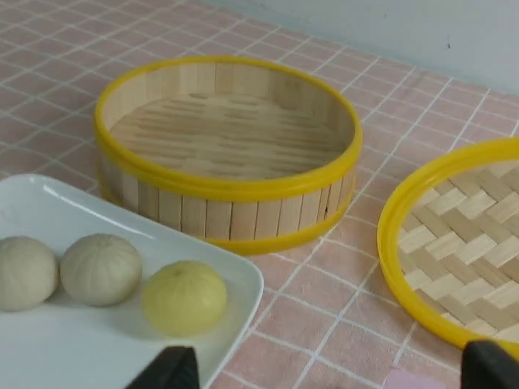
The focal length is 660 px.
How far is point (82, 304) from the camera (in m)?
0.445
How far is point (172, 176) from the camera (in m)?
0.480
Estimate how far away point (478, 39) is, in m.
0.801
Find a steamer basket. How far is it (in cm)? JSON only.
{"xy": [227, 133], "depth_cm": 61.1}
